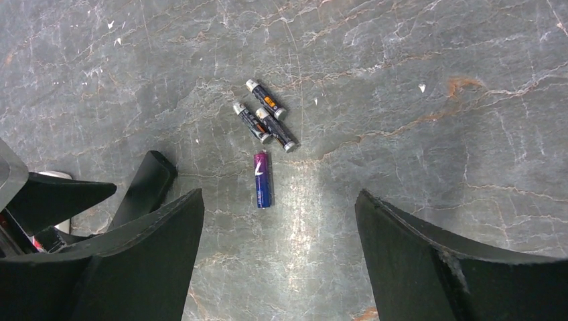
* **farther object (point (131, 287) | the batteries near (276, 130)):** the batteries near (276, 130)
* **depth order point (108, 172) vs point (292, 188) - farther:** point (108, 172)
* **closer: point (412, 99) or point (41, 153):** point (412, 99)
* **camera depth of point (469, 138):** 176 mm
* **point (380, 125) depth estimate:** 198 mm
